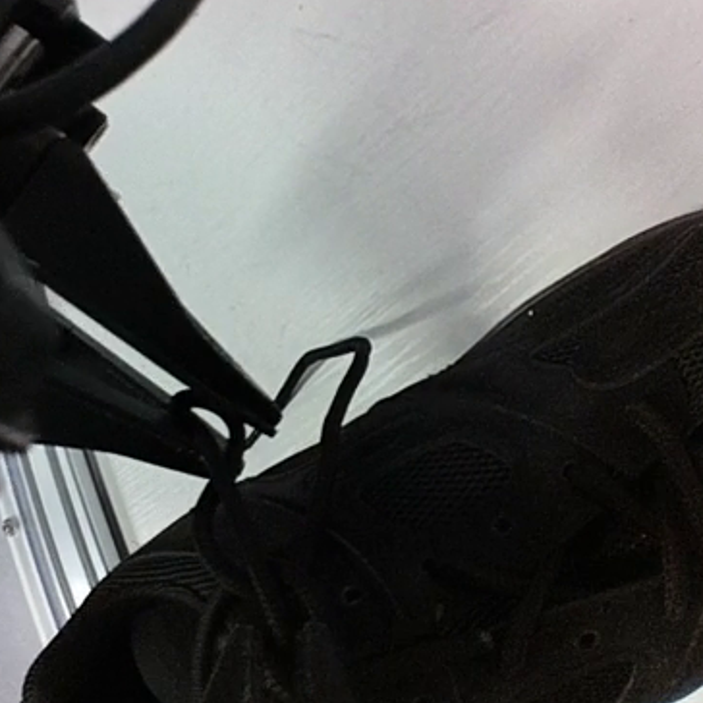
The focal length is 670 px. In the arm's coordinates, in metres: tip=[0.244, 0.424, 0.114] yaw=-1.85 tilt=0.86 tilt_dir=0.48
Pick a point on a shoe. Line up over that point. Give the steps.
Shoe: at (649, 489)
Going straight down, the gripper lands at: (359, 614)
Offset right in the image ~ 0.046 m
Offset up in the image ~ 0.021 m
Image right, in the arm's axes = (cos(yaw), sin(yaw)) = (cos(-1.85), sin(-1.85)) = (-0.276, -0.961)
Image up, in the arm's axes = (-sin(yaw), cos(yaw)) = (0.961, -0.276)
Move = offset right * image right + offset up * image up = 0.046 * (-0.276, -0.961) + 0.021 * (0.961, -0.276) = (0.007, -0.050) m
Target = tip + move = (0.244, 0.424) + (0.007, -0.050) = (0.251, 0.374) m
Distance to move = sqrt(0.007**2 + (-0.050)**2) = 0.050 m
Lined up already (within 0.02 m)? 0.050 >= 0.02, so no
